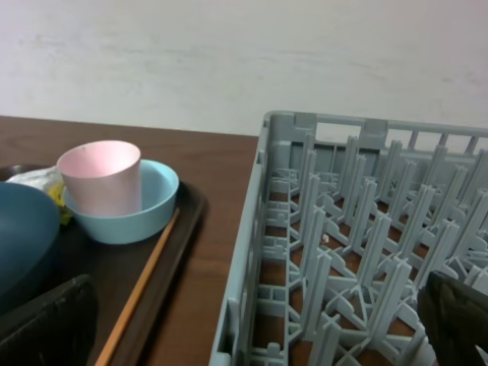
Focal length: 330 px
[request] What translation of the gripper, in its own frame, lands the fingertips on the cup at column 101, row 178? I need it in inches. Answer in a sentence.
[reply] Measured from the fingertips in the gripper's frame, the cup at column 101, row 178 lies 5.4 inches to the left, 1.9 inches down and 7.8 inches forward.
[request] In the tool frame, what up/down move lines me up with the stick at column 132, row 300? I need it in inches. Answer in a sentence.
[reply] The up/down move of the end effector in its own frame that lines it up with the stick at column 132, row 300 is 5.5 inches down.
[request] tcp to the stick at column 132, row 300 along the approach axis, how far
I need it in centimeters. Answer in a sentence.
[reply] The fingertips would come level with the stick at column 132, row 300 after a forward move of 14.2 centimeters.
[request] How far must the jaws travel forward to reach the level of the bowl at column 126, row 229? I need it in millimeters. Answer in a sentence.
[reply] Counting only the direction the gripper points, the bowl at column 126, row 229 is ahead of the jaw tips by 205 millimeters.
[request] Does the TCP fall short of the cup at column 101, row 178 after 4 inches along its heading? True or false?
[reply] true
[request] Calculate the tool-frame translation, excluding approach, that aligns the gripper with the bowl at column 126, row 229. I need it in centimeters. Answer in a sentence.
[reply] To line the gripper up with the bowl at column 126, row 229 in its own frame, it should move 12.7 centimeters to the left and 10.8 centimeters down.
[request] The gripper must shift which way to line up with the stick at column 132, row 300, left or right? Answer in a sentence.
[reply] For alignment with the stick at column 132, row 300, the direction of travel is left.
